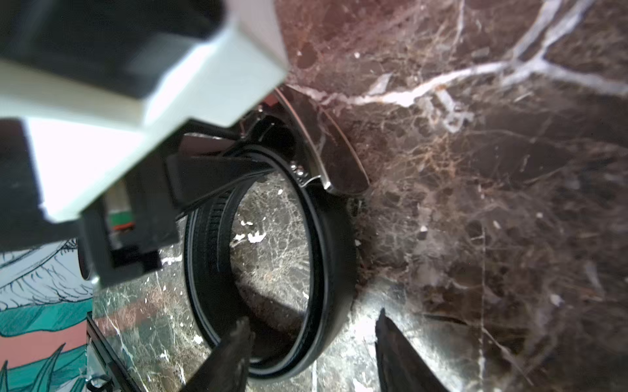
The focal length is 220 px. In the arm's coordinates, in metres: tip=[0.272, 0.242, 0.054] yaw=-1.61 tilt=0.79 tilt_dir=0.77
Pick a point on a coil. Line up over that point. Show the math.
Coil: at (339, 258)
Spot straight below the gripper: (333, 311)
Offset right in the image ≈ 0.001 m
Offset up in the image ≈ 0.024 m
Image right, in the arm's axes = (cos(yaw), sin(yaw)) = (cos(-1.61), sin(-1.61)) = (-0.039, -0.999)
Image up, in the arm's axes = (-sin(yaw), cos(yaw)) = (0.999, -0.039)
Move = offset right × image right + offset up × image up = 0.001 × (-0.039, -0.999) + 0.024 × (0.999, -0.039) = (0.024, -0.002) m
Target = tip + move = (0.272, 0.242) + (0.024, -0.002) = (0.296, 0.240) m
Distance to move = √(0.024² + (-0.002)²) = 0.024 m
Lined up before the move (within 0.02 m)? 0.024 ≥ 0.02, so no
